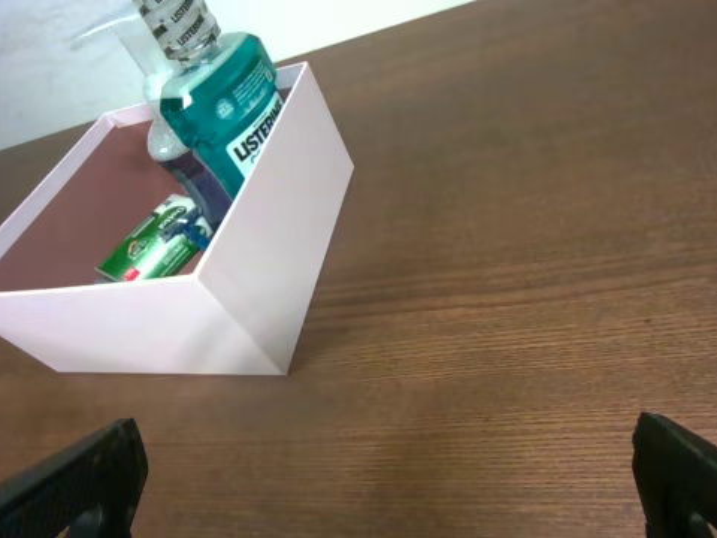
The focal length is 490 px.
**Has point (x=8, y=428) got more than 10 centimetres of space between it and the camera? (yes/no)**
Yes.

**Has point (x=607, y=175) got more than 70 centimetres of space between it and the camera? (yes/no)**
No.

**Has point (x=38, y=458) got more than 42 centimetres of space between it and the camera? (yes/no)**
No.

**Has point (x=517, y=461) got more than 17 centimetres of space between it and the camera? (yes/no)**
Yes.

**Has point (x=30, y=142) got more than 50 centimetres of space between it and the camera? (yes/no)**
Yes.

